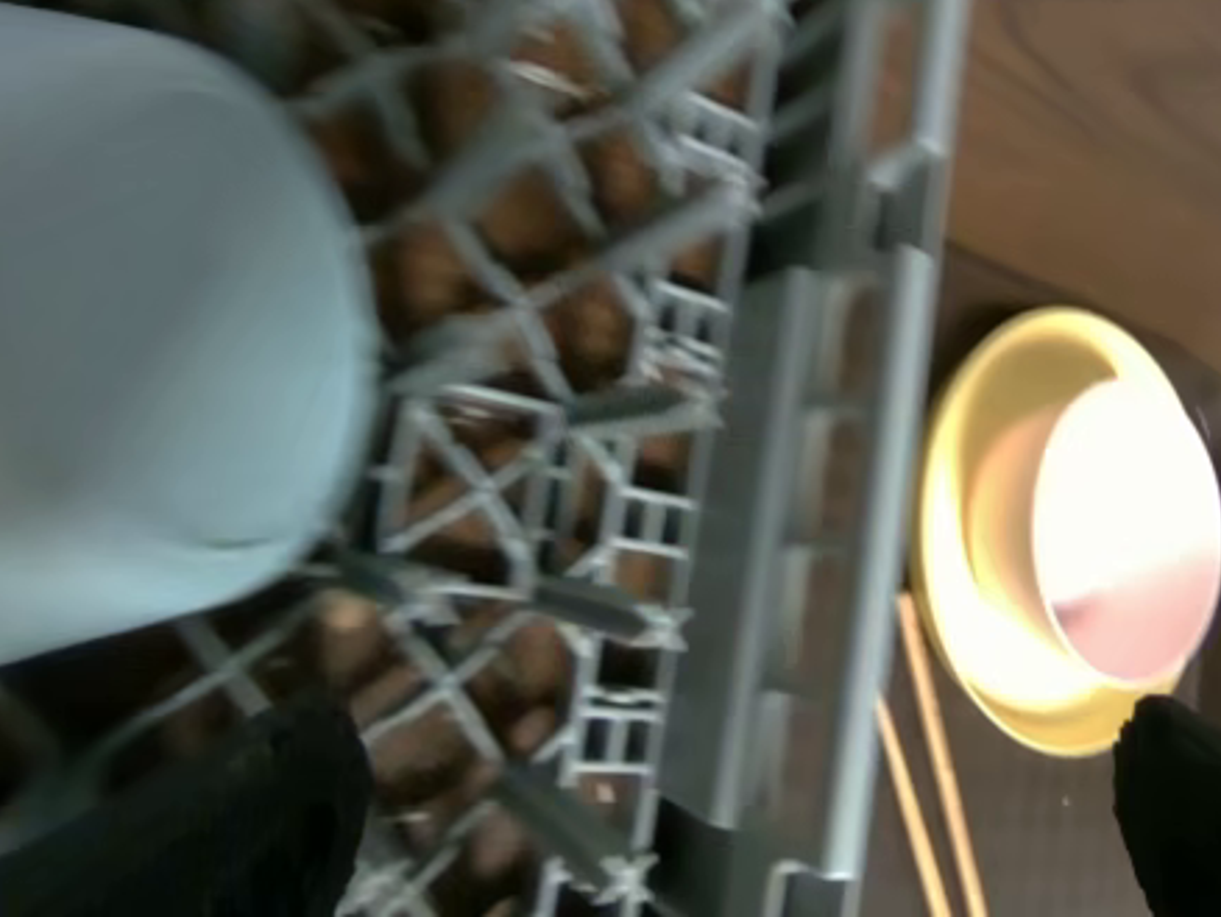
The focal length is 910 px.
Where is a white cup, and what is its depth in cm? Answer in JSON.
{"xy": [110, 344], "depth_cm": 13.5}
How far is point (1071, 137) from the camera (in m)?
0.438
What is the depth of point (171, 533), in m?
0.144
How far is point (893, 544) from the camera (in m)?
0.230
